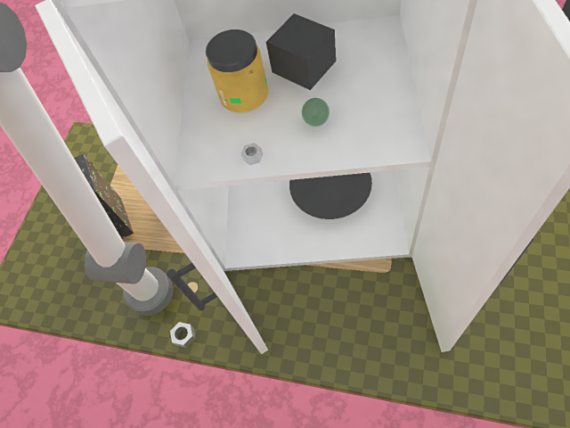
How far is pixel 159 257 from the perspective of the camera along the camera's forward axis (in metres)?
0.982

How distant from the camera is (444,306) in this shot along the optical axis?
2.412 ft

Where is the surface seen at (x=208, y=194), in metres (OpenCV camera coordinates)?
(-0.136, -0.034, 0.855)

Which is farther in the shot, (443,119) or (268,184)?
(268,184)

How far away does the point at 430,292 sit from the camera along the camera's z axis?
2.664ft

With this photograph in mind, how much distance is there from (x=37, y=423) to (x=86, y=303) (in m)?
1.123

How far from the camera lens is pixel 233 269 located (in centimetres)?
94.1

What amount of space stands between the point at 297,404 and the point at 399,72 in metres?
1.306

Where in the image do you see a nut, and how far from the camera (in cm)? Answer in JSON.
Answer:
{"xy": [177, 331], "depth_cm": 88.9}

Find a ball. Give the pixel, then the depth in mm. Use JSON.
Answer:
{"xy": [315, 111], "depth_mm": 656}

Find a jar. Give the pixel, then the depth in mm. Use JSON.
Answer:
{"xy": [237, 70], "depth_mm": 644}

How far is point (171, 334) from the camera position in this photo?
0.878 metres

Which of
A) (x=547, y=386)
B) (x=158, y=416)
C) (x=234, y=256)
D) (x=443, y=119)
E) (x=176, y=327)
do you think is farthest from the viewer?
(x=158, y=416)

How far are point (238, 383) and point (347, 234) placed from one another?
102.7 cm

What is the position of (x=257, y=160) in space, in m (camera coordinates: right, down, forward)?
(-0.038, -0.074, 0.666)

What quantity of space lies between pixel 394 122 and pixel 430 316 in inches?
14.60

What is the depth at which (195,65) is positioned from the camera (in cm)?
78.0

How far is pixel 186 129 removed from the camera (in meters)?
0.717

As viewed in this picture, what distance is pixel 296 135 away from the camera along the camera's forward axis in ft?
2.250

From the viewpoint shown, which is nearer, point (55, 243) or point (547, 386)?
point (547, 386)
